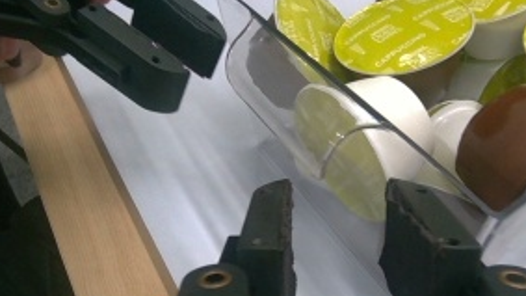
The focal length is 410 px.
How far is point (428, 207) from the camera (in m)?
0.084
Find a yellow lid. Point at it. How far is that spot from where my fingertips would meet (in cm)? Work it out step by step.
Where the fingertips would meet: at (336, 213), depth ≈ 11.2 cm
Yellow lid: at (409, 30), depth ≈ 15.2 cm
Forward = object depth - fingertip depth = 15.2 - 11.2 = 4.0 cm
Right of the fingertips ≈ 3.1 cm
Down from the fingertips ≈ -6.6 cm
Distance = √(forward² + right² + down²) = √(4.0² + 3.1² + (-6.6)²) = 8.3 cm
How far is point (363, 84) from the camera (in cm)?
14.2
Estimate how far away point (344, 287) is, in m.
0.182
